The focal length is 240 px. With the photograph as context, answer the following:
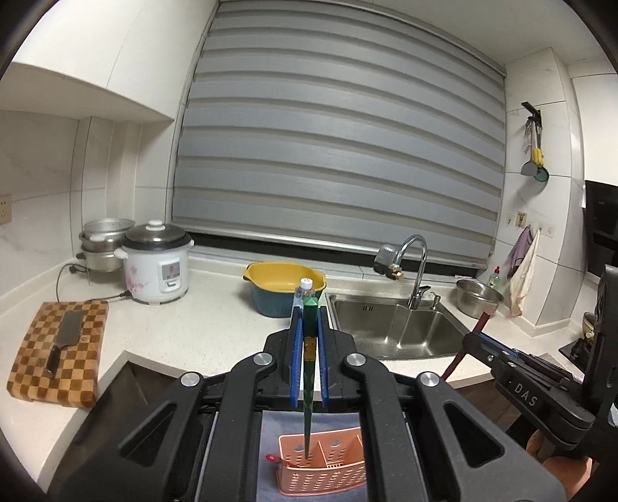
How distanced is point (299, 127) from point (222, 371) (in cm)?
91.1

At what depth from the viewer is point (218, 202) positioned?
0.958 meters

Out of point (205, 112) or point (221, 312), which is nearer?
point (221, 312)

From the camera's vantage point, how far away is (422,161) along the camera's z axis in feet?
3.116

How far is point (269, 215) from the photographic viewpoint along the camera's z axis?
0.986 metres

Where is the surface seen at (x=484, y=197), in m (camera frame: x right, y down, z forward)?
(0.939, -0.284, 1.004)

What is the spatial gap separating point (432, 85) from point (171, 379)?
1.529m

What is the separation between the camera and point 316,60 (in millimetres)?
807

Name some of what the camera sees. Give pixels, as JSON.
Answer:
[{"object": "green chopstick", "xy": [309, 371]}, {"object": "pink basket", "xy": [323, 473]}]

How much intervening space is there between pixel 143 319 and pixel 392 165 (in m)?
1.106

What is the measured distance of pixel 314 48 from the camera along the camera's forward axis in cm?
78.8

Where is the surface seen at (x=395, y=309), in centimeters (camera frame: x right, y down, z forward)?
(38.1, 26.2, 98.2)

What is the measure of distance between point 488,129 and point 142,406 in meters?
1.938

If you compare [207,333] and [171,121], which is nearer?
[207,333]

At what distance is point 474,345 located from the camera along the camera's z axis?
15.4 cm

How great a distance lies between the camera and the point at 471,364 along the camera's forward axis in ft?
1.832

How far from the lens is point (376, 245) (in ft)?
3.427

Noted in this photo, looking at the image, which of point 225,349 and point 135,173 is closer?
point 225,349
